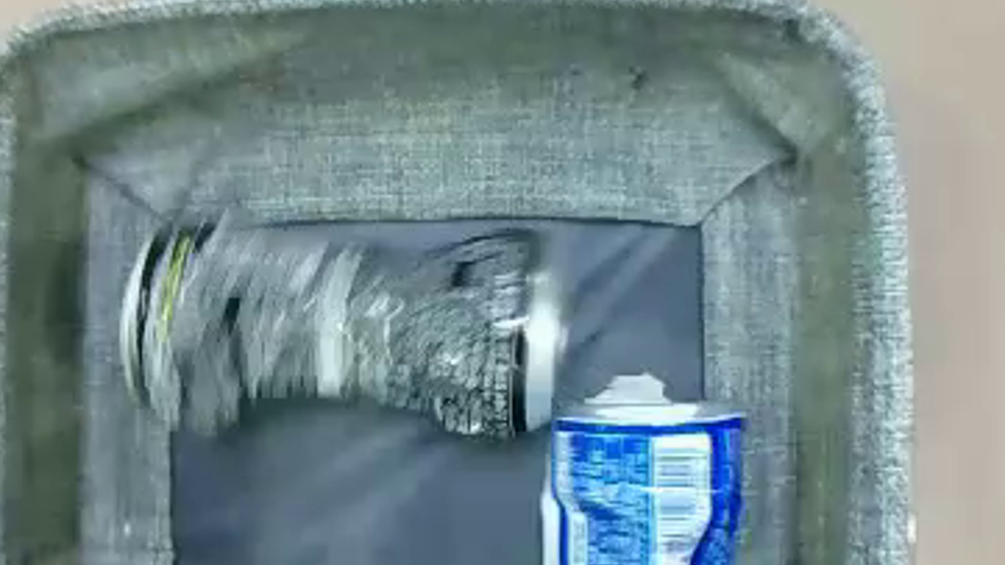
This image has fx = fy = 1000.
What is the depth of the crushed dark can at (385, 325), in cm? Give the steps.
True size: about 13.1 cm
Edge pixels: (120, 323), (563, 327)
Apparent size = sqrt((563 - 120)^2 + (327 - 323)^2) = 443 px
Distance from the camera = focal length * true size / apparent size = 1000 * 13.1 / 443 = 29.6 cm
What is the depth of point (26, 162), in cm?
24.4
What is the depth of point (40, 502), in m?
0.259
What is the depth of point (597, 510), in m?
0.238
